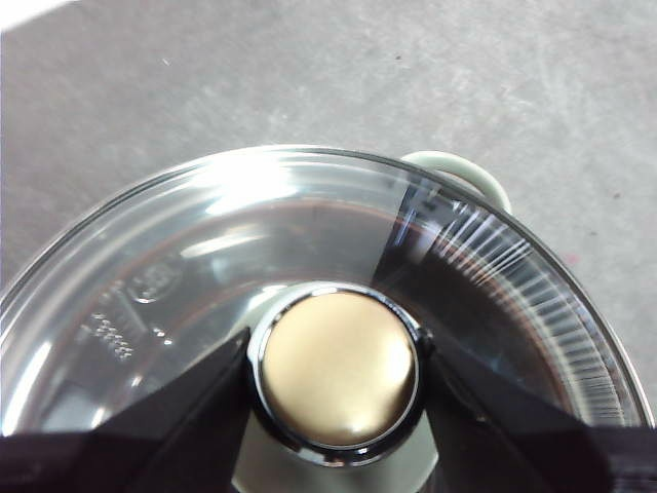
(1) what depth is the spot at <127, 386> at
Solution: 210 mm.
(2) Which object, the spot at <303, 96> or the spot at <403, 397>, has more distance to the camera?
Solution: The spot at <303, 96>.
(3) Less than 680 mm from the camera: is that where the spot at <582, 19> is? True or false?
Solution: True.
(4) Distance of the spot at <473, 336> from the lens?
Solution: 227 mm.
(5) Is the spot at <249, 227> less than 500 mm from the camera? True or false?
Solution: True.
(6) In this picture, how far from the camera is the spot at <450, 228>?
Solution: 219 mm.
